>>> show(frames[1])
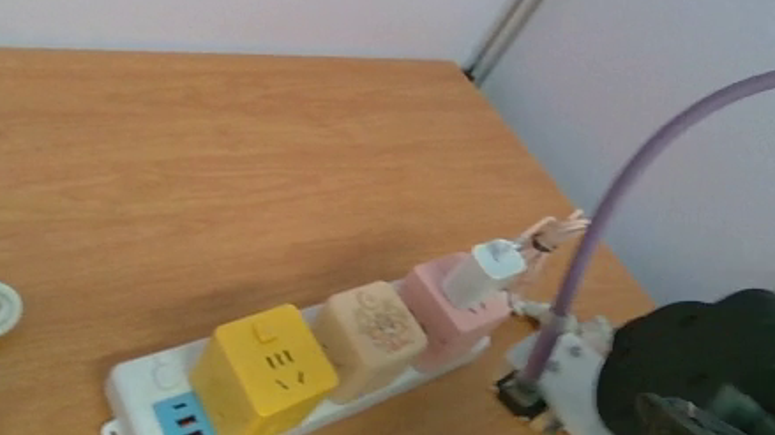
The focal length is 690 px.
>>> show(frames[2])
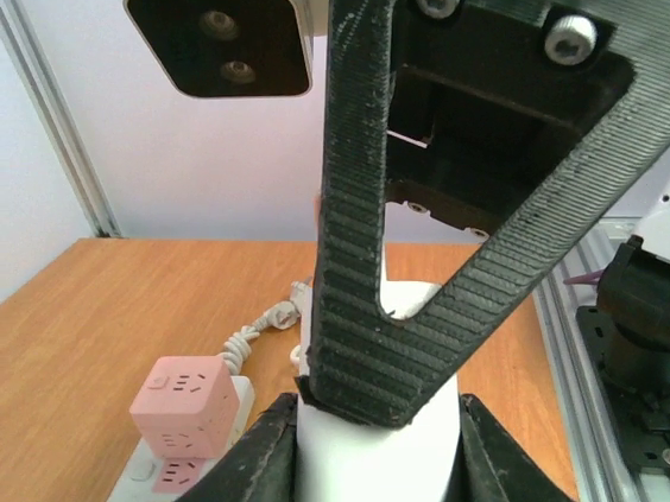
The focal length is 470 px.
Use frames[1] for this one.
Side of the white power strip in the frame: left.
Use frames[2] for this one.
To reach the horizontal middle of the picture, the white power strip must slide right.
